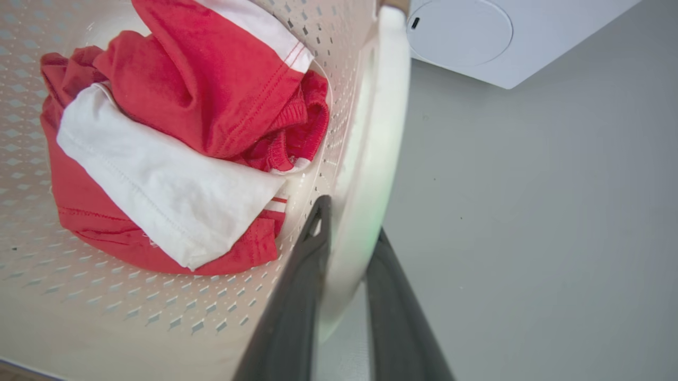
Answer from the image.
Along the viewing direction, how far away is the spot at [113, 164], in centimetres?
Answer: 17.9 cm.
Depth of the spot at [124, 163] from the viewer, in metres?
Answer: 0.180 m.
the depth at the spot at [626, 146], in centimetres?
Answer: 38.8 cm.
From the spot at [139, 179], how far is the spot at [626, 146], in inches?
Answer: 24.8 in.
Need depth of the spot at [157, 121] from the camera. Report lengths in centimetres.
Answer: 18.5 cm.
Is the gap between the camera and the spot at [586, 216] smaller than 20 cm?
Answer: No.
